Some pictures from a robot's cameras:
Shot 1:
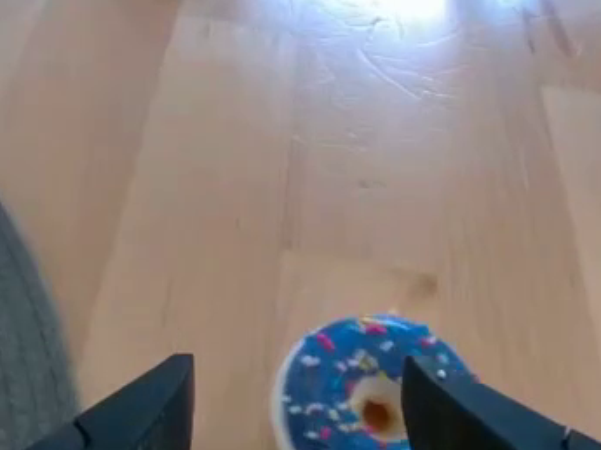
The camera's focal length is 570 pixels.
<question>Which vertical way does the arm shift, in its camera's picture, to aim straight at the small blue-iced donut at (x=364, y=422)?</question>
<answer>down</answer>
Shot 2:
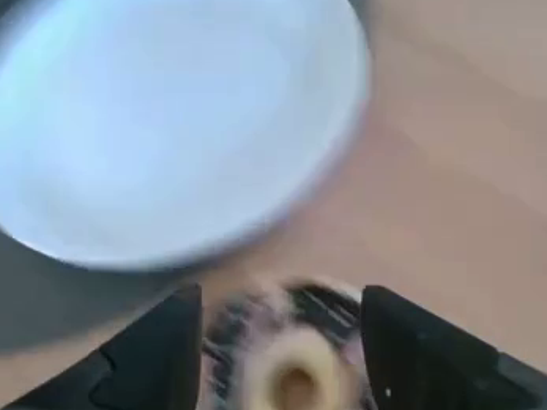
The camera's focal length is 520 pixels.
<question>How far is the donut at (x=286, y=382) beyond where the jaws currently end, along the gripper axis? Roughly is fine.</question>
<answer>57 mm</answer>
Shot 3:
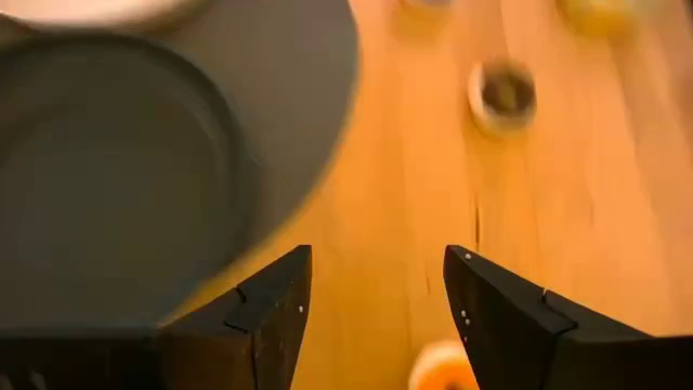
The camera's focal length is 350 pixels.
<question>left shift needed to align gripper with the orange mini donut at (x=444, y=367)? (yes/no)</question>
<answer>no</answer>
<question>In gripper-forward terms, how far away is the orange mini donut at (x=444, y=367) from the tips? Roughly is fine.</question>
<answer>60 mm</answer>
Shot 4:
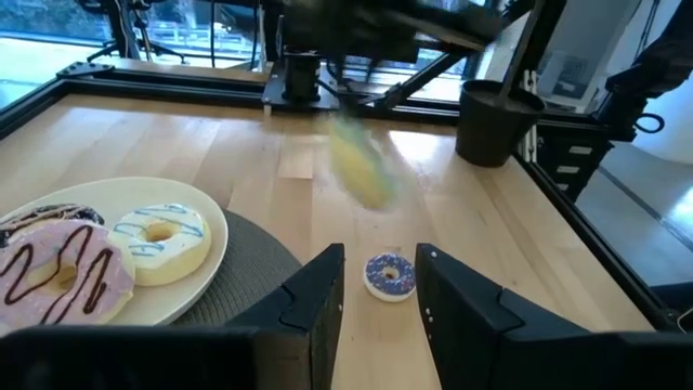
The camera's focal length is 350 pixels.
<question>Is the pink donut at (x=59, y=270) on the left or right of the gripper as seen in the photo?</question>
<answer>left</answer>
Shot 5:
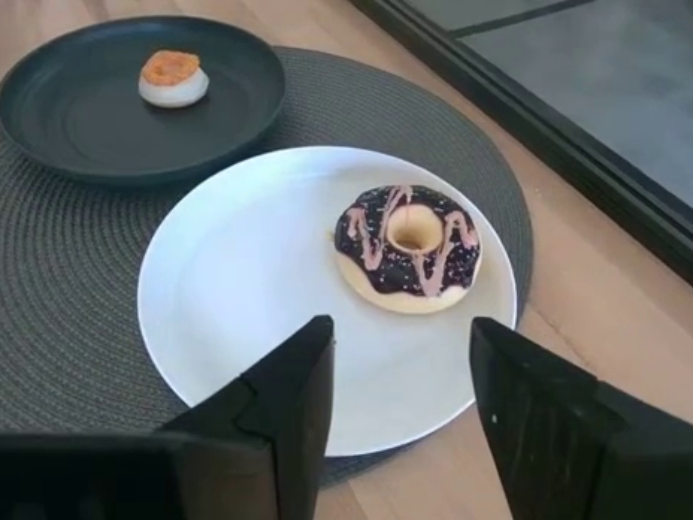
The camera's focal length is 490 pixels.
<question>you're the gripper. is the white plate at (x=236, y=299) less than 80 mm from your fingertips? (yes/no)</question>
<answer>no</answer>
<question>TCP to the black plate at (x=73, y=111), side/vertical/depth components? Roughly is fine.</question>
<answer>207 mm left, then 41 mm up, then 258 mm forward</answer>
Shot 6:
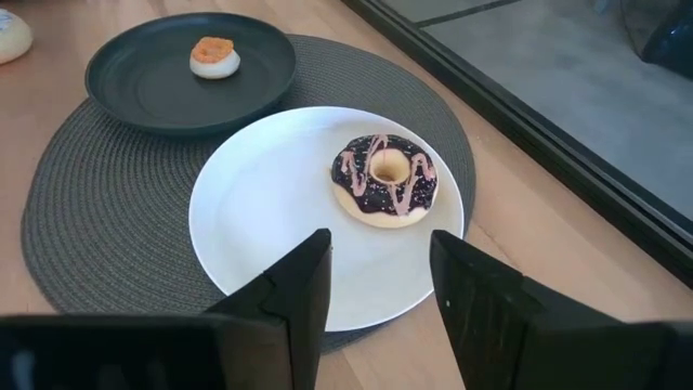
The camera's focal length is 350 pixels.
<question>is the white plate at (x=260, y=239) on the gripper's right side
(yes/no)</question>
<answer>no</answer>
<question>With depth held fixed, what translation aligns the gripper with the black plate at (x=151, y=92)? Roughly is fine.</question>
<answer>196 mm left, then 31 mm up</answer>
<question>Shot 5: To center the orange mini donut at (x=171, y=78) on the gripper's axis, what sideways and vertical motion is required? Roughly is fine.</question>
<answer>140 mm left, then 63 mm up</answer>
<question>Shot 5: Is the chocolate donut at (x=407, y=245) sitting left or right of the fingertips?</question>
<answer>right</answer>
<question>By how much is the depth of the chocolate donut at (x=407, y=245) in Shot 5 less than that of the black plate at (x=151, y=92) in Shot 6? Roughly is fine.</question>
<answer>63 mm</answer>
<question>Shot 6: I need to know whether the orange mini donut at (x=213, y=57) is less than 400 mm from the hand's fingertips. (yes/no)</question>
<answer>yes</answer>
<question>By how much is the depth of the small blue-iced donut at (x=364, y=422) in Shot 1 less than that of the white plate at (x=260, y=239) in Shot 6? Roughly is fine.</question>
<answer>122 mm</answer>
